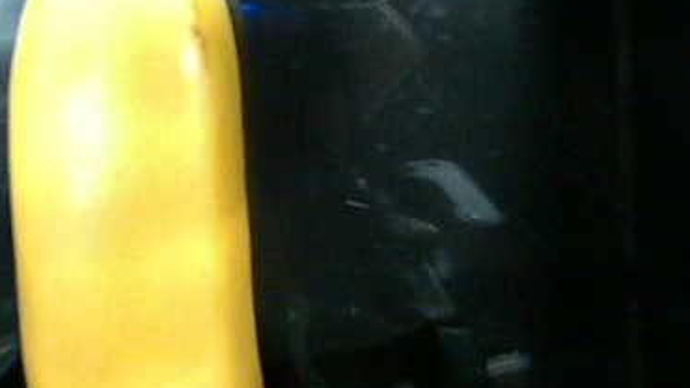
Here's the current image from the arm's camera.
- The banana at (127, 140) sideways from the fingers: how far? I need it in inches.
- left: 0.5 in
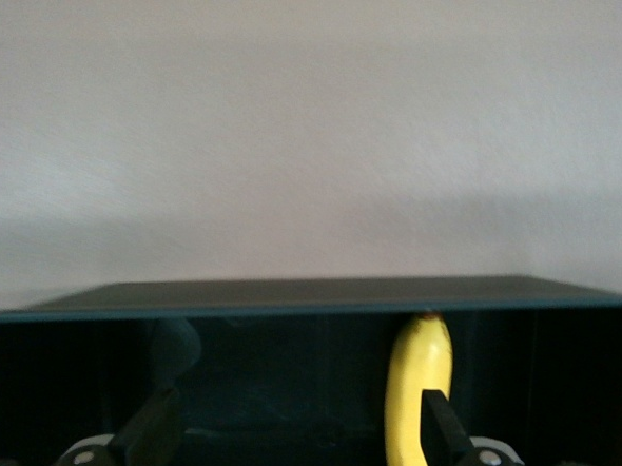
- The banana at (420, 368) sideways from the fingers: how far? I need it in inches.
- right: 2.7 in
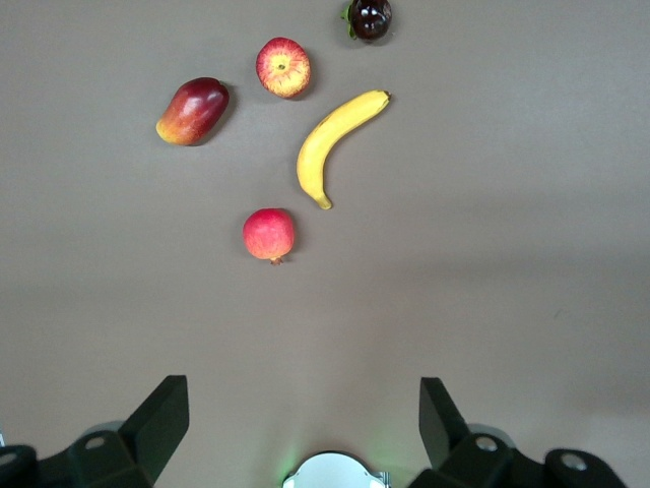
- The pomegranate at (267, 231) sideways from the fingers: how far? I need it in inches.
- left: 3.1 in
